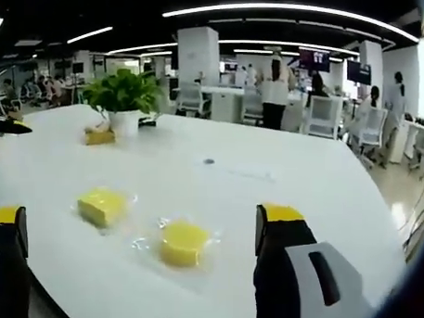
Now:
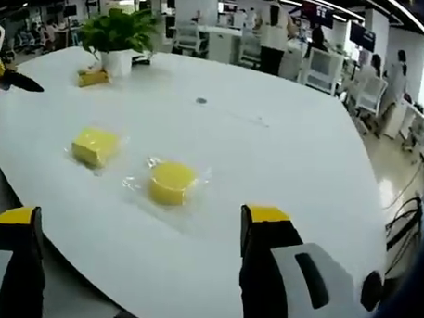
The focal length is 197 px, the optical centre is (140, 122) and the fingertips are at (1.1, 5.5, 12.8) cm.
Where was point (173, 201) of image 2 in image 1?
[185, 262]
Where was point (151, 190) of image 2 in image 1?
[162, 251]
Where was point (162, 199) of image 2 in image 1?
[175, 260]
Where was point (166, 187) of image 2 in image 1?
[178, 248]
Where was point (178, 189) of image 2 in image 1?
[191, 249]
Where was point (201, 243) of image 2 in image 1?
[216, 300]
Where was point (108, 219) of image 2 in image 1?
[116, 279]
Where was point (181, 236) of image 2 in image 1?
[194, 296]
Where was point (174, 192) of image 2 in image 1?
[187, 252]
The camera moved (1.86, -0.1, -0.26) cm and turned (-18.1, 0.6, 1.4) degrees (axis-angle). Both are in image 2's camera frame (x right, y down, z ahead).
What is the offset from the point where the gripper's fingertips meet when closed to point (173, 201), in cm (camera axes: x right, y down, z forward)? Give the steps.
Same point in image 1: (185, 262)
Lens distortion: too large to triangulate
Depth by eye ≈ 31.7 cm
Right of the camera ≈ 5.6 cm
Down from the camera ≈ 13.6 cm
From the fingertips = (right, down, depth) - fingertips = (5.6, 13.6, 31.7) - (1.1, 5.5, 12.8) = (4.5, 8.1, 18.9) cm
Between the fingers? no
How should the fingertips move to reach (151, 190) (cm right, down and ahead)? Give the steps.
Same point in image 1: (162, 251)
Lens distortion: too large to triangulate
Depth by eye ≈ 34.2 cm
Right of the camera ≈ 2.0 cm
Down from the camera ≈ 12.3 cm
From the fingertips = (right, down, depth) - fingertips = (2.0, 12.3, 34.2) - (1.1, 5.5, 12.8) = (0.9, 6.8, 21.4) cm
Between the fingers? no
